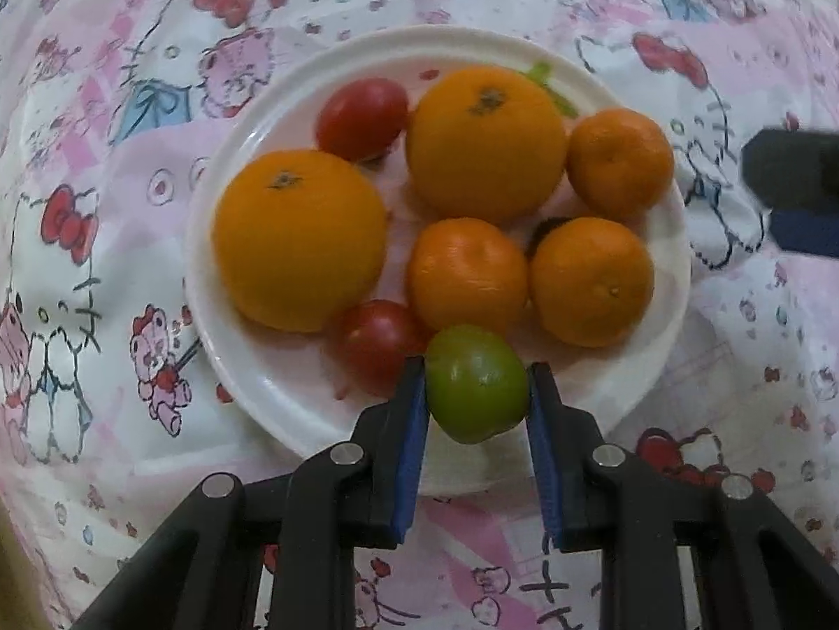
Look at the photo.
<question>Which is more compact in actual size, the orange at 299,227 or the green fruit at 474,376?
[A] the orange
[B] the green fruit</question>
<answer>B</answer>
<question>Would moving the plate at 284,382 left or right bring it to the horizontal centre of the image?
[A] right
[B] left</question>
<answer>A</answer>
<question>To reach the green fruit at 474,376, which way would the orange at 299,227 need to slide across the image, right or left?
[A] right
[B] left</question>
<answer>A</answer>
<question>Vertically in the image, from the green fruit at 474,376 to the orange at 299,227: up or down?
[A] up
[B] down</question>
<answer>A</answer>
<question>Toward the orange at 299,227 in the image: is the plate at 284,382 moved up or down?
[A] up
[B] down</question>
<answer>A</answer>
